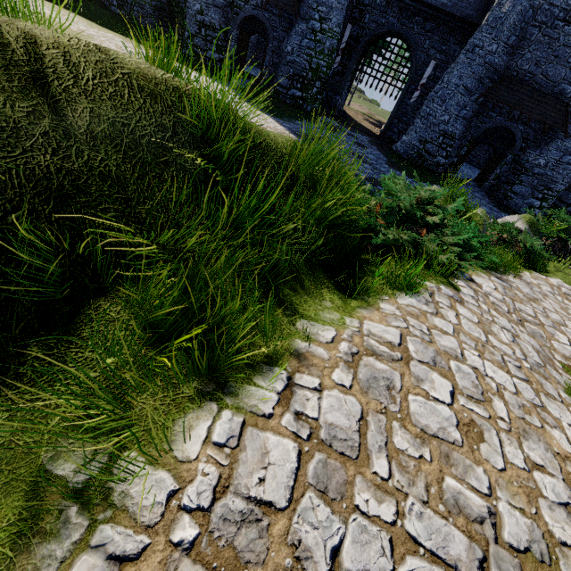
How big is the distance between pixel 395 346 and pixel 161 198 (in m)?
2.51

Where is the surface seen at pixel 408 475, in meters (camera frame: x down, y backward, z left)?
(1.20, -1.80, -0.77)

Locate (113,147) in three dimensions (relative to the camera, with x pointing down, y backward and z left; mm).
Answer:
(-1153, -2389, 1437)

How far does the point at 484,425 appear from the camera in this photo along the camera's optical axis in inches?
90.4

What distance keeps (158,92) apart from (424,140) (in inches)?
924

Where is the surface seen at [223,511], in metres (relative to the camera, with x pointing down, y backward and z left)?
(1.11, -1.41, 0.31)

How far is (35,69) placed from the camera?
220 cm

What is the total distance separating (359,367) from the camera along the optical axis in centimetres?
228

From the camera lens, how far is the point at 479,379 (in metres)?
2.72

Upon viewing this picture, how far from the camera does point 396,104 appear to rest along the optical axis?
2400 cm

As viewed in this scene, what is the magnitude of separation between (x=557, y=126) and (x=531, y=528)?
2608 centimetres

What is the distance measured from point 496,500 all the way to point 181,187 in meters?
3.46

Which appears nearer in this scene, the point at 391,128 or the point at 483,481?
the point at 483,481

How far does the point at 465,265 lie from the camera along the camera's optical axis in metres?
4.62

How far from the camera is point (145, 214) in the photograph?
7.85ft

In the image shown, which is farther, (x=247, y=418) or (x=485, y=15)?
(x=485, y=15)

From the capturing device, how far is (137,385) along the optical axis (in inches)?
67.0

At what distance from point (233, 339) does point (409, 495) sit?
5.00ft

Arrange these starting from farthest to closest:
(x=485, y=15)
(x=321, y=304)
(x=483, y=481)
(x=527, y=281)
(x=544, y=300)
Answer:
(x=485, y=15)
(x=527, y=281)
(x=544, y=300)
(x=321, y=304)
(x=483, y=481)

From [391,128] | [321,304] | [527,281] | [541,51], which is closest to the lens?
[321,304]

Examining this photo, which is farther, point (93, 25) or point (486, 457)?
point (93, 25)

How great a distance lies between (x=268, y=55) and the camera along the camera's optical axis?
72.9ft

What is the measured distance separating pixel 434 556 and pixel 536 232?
11055 millimetres
